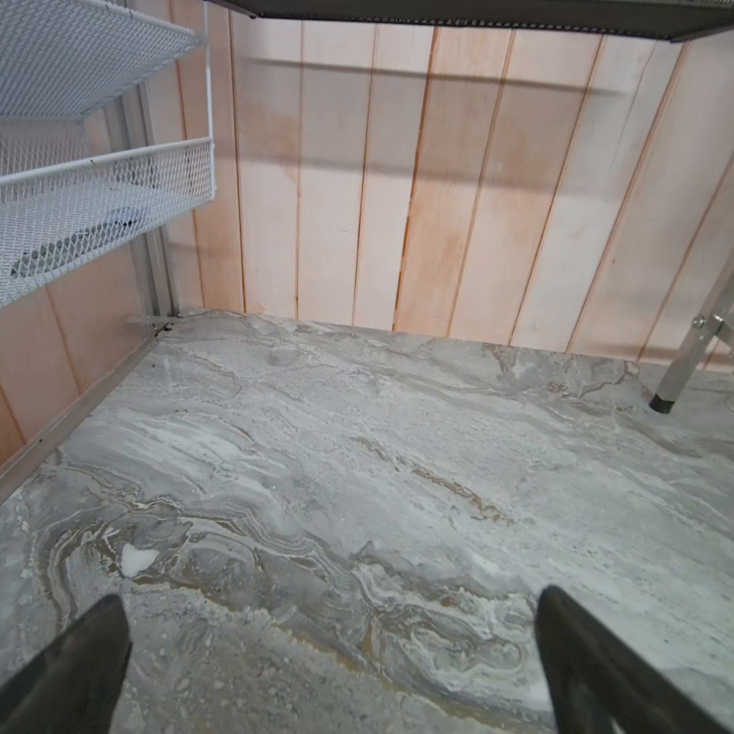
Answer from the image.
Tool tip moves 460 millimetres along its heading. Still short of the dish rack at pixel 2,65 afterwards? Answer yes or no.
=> no
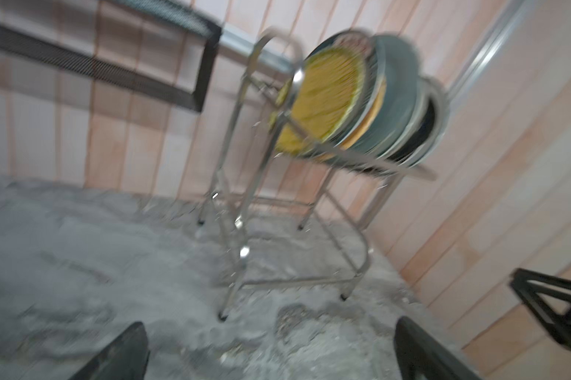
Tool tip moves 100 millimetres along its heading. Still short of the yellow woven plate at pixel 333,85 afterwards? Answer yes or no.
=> yes
